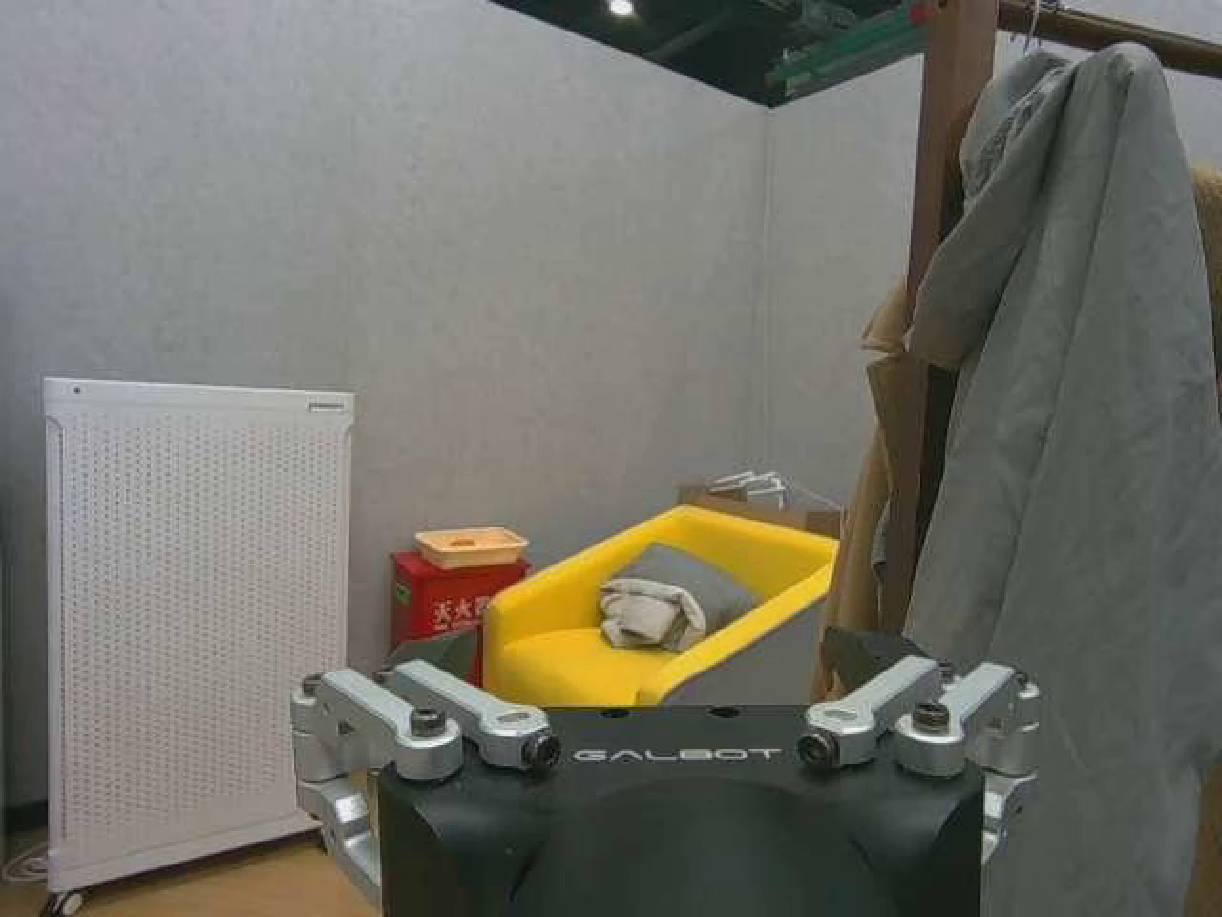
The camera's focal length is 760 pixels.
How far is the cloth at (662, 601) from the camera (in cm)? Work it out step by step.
Real size ≈ 35.9 cm
Opposite edges: (606, 637), (716, 568)
Size in pixels = √((716 - 606)² + (637 - 568)²) = 130 px
Depth = focal length × real size / size in pixels = 760 × 35.9 / 130 = 209.9 cm
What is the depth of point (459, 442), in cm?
227.4
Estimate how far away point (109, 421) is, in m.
1.432
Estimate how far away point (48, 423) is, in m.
1.379
